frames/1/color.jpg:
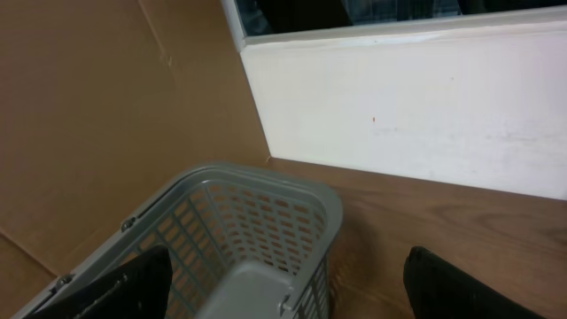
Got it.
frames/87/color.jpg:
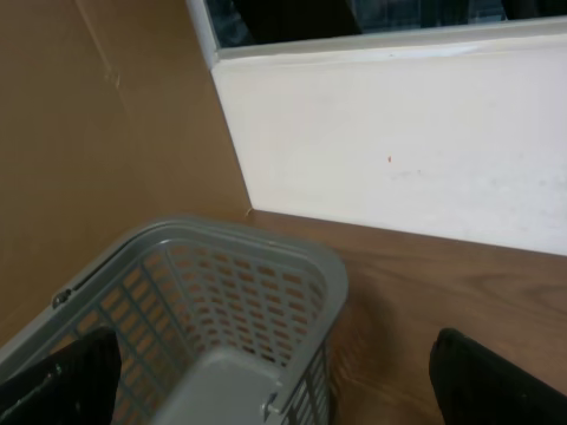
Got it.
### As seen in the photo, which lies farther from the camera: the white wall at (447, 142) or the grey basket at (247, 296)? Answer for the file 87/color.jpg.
The white wall

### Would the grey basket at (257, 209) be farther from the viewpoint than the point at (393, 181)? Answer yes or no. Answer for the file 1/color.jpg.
No

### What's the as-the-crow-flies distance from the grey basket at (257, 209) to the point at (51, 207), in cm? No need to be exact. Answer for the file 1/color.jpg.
32 centimeters

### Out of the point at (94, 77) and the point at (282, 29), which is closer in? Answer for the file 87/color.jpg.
The point at (94, 77)

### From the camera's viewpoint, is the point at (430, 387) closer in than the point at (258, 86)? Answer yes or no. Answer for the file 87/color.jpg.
Yes

